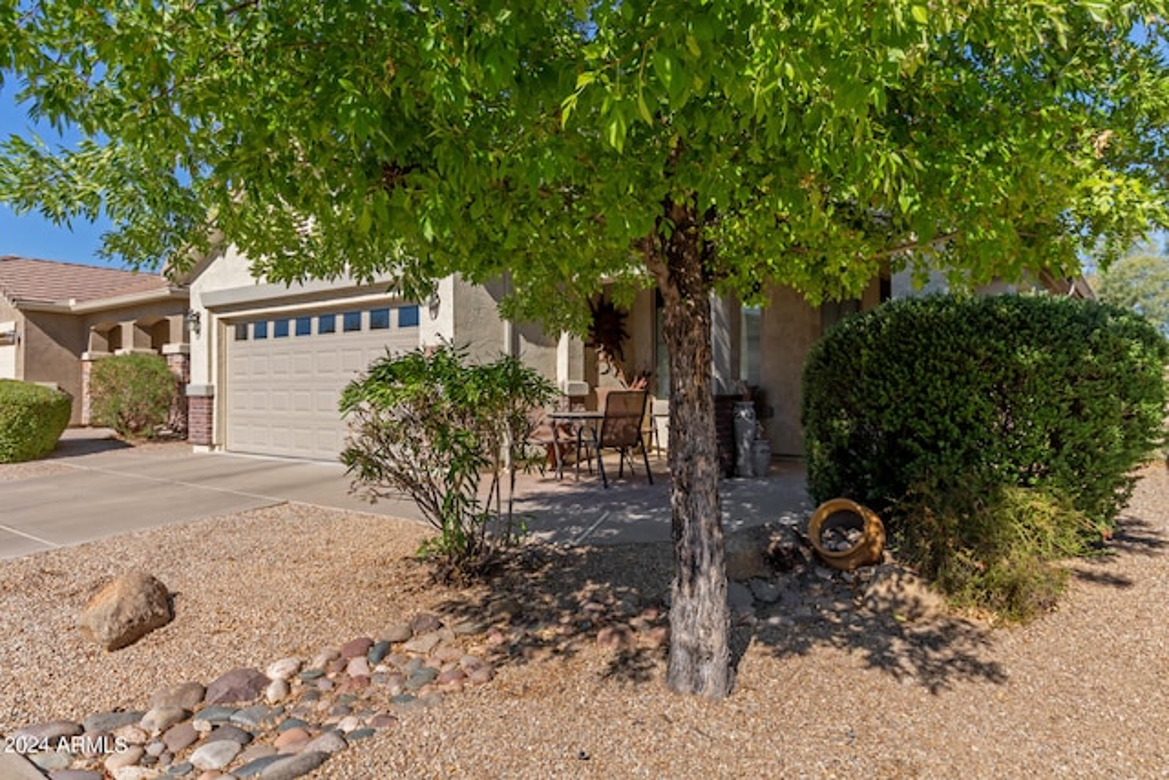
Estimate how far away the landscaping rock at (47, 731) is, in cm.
315.6
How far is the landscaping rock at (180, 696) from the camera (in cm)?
343.9
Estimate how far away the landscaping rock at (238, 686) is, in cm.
354.1
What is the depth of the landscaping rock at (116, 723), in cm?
327.1
